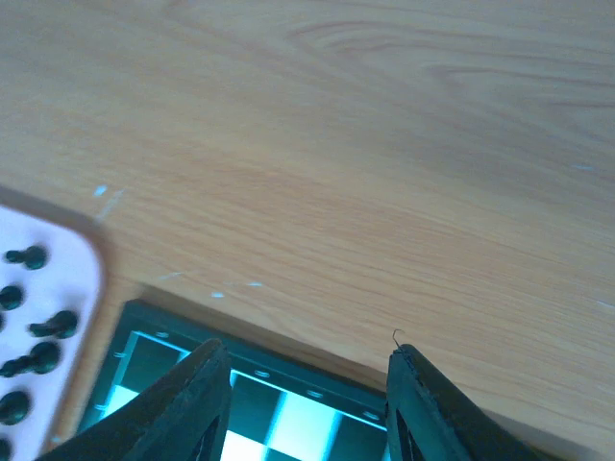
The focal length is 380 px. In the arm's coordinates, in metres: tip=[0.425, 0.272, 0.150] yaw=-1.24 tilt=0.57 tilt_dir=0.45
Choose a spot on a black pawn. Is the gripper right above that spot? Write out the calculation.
Black pawn: pixel (61, 327)
Going straight down, the gripper lands at: (329, 311)
Gap right in the image ≈ -0.165 m
Gap up in the image ≈ -0.011 m
Image right, in the arm's axes = (cos(yaw), sin(yaw)) = (cos(-1.24), sin(-1.24)) = (0.325, -0.946)
Image up, in the arm's axes = (-sin(yaw), cos(yaw)) = (0.946, 0.325)
Move = gap right · image right + gap up · image up = -0.165 · (0.325, -0.946) + (-0.011) · (0.946, 0.325) = (-0.064, 0.153) m
New position = tip + move = (0.425, 0.272) + (-0.064, 0.153) = (0.361, 0.425) m
Distance to move = √((-0.064)² + 0.153²) = 0.166 m
Lined up (within 0.02 m)? 0.166 ≥ 0.02, so no
